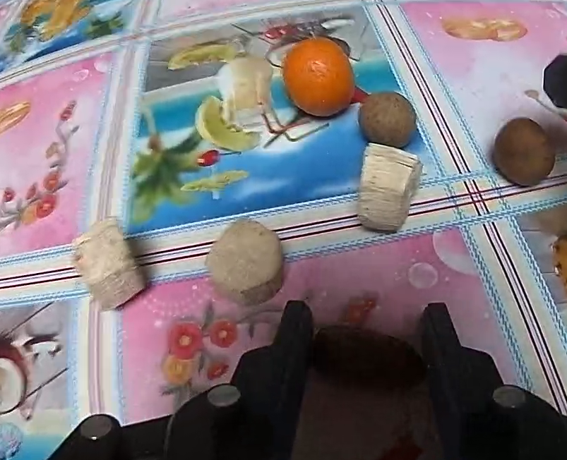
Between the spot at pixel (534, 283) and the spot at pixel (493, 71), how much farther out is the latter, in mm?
By about 57 mm.
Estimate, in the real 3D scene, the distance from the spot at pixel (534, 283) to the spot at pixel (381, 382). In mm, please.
Roughly 63 mm in a straight line.
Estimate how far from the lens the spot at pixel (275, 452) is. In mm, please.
It's about 74 mm away.
